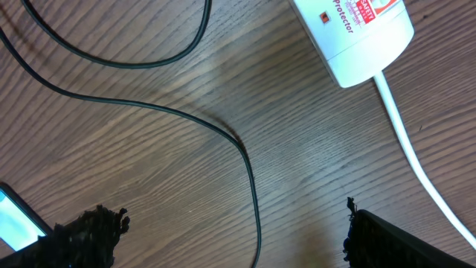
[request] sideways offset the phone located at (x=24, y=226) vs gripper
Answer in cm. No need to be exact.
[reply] 29 cm left
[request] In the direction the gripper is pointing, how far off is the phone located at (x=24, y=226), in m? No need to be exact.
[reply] approximately 0.17 m
